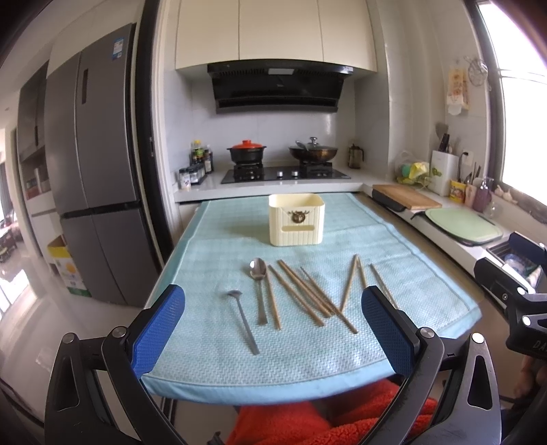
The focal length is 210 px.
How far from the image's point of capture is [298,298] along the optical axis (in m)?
0.428

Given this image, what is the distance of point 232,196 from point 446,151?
123.4cm

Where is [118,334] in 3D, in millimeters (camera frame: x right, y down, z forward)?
(-63, 44, 61)

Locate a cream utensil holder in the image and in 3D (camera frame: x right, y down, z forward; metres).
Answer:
(296, 219), at (0.069, -0.020, 0.592)

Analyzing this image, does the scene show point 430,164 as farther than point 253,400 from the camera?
Yes

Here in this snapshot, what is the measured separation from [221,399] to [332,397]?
181 millimetres

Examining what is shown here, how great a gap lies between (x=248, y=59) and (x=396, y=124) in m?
0.956

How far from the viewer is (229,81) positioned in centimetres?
110.1

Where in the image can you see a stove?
(285,173)

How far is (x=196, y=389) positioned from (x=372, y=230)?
707 millimetres

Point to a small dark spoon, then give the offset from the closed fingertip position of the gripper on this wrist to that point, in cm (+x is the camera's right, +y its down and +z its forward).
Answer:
(243, 320), offset (-5.3, 14.5, 24.5)

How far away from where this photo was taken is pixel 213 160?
4.920ft

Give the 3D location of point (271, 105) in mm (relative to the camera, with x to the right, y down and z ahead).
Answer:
(-1, -833, 1293)

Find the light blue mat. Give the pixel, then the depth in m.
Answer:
[212,246], 0.637 m

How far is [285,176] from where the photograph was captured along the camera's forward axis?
1201 millimetres

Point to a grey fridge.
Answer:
(92, 164)

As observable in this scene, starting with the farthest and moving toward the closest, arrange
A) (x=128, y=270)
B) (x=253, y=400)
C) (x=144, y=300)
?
(x=144, y=300)
(x=128, y=270)
(x=253, y=400)

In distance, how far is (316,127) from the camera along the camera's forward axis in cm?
146.9

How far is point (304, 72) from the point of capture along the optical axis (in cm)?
107.0

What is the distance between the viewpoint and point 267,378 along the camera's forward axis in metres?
0.268

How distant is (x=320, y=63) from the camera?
955 millimetres

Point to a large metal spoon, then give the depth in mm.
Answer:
[259,288], 467 mm

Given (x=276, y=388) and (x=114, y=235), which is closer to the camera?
(x=276, y=388)
